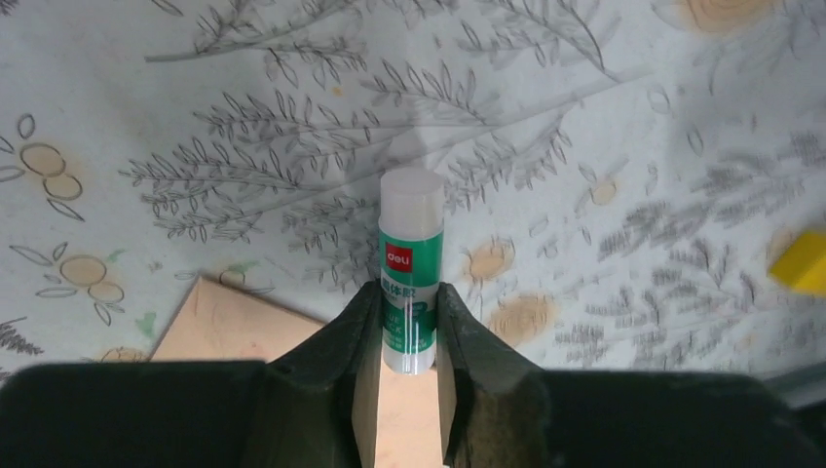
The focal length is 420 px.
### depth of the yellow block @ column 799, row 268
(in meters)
It's about 0.180 m away.

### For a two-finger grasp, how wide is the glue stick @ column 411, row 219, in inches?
roughly 0.7 in

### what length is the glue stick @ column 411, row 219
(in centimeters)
About 5.7 cm, I think.

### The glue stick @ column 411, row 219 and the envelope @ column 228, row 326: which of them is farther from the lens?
The envelope sits farther back.

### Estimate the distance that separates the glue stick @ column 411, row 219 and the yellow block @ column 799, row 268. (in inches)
approx 7.1 in

